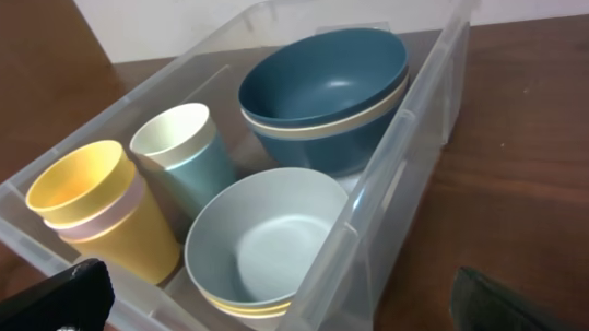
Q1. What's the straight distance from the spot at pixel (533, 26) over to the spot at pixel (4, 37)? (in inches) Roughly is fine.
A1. Approximately 40 in.

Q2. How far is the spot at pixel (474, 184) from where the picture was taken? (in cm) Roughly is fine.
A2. Approximately 31 cm.

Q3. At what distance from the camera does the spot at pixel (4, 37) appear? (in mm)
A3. Approximately 764 mm.

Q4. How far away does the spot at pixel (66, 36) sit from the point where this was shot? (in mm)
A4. Approximately 870 mm.

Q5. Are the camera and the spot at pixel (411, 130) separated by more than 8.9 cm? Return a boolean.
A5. True

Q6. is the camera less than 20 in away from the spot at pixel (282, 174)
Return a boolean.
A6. True

